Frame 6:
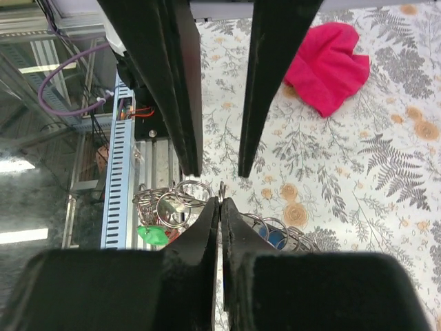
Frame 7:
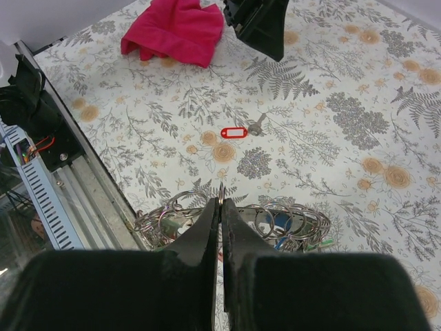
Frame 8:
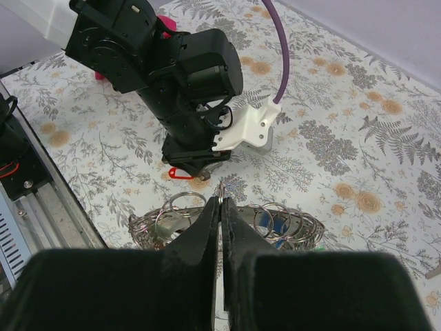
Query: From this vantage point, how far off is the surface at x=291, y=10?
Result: 73.7 cm.
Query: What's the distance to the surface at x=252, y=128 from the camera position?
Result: Depth: 33.8 cm.
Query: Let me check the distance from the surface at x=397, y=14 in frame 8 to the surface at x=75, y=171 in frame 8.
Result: Around 73.7 cm.
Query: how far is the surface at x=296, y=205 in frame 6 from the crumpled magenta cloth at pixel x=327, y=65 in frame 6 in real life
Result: ~29.0 cm
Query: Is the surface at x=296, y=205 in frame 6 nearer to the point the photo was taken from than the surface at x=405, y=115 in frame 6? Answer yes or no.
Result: yes
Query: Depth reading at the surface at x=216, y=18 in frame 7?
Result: About 59.6 cm from the camera.
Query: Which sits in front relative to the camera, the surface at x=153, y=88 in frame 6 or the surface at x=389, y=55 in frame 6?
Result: The surface at x=153, y=88 in frame 6 sits closer.
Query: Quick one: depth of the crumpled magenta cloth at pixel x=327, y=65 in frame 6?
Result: It's 53.0 cm away.
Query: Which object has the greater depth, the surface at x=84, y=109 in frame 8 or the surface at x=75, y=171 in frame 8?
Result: The surface at x=84, y=109 in frame 8, by depth.
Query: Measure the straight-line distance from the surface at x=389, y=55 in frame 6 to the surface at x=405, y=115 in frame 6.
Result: Approximately 16.8 cm.
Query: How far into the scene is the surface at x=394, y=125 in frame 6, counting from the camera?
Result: I'd estimate 51.3 cm.
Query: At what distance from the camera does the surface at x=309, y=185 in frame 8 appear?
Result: Somewhere near 46.6 cm.
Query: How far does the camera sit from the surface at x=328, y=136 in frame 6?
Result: 50.6 cm from the camera.
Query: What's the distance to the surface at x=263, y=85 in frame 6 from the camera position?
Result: About 8.8 cm.
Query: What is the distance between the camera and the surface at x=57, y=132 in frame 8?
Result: The surface at x=57, y=132 in frame 8 sits about 53.0 cm away.
